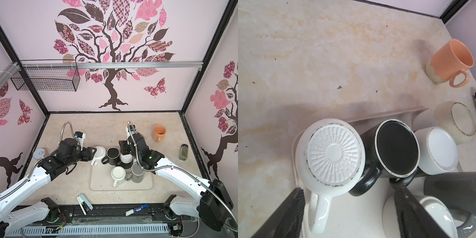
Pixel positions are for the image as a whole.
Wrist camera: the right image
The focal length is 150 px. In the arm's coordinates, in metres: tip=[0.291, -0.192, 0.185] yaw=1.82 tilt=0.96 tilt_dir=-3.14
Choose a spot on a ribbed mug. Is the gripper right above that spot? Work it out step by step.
Ribbed mug: at (333, 156)
Going straight down, the gripper lands at: (321, 193)
Offset right in the image: about 0.011 m
Offset up in the image: about 0.039 m
Image right, in the arm's axes = (cos(yaw), sin(yaw)) = (cos(1.82), sin(1.82)) = (-0.247, 0.969)
Image up, in the arm's axes = (-sin(yaw), cos(yaw)) = (-0.969, -0.247)
Move = offset right * image right + offset up * image up = 0.011 * (-0.247, 0.969) + 0.039 * (-0.969, -0.247) = (-0.041, 0.001) m
Goal = tip + move = (0.291, -0.192) + (-0.041, 0.001) = (0.250, -0.191) m
Distance to move = sqrt((-0.041)^2 + 0.001^2) = 0.041 m
Lined up (within 0.02 m)? 0.041 >= 0.02, so no
